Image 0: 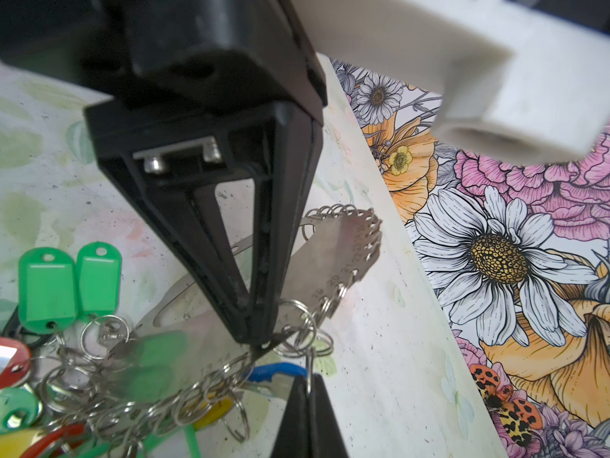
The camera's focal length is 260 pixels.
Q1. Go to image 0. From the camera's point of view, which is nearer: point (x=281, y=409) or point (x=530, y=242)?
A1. point (x=281, y=409)

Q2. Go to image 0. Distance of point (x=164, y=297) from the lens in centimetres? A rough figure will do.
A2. 18

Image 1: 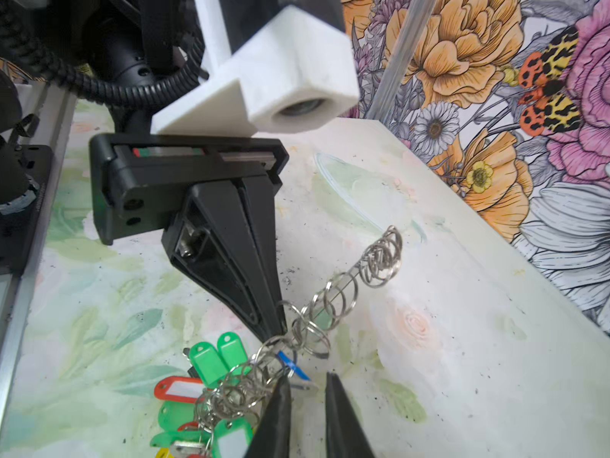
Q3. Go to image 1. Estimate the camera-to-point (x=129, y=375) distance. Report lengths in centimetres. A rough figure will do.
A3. 22

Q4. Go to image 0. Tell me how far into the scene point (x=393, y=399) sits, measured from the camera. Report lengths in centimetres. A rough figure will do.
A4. 31

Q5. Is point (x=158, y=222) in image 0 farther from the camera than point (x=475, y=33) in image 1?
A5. No.

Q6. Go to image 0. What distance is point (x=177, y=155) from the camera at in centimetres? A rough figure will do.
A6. 8

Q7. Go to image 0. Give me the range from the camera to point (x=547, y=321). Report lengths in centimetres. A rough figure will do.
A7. 46

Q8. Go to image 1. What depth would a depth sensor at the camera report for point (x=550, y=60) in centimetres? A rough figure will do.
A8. 46

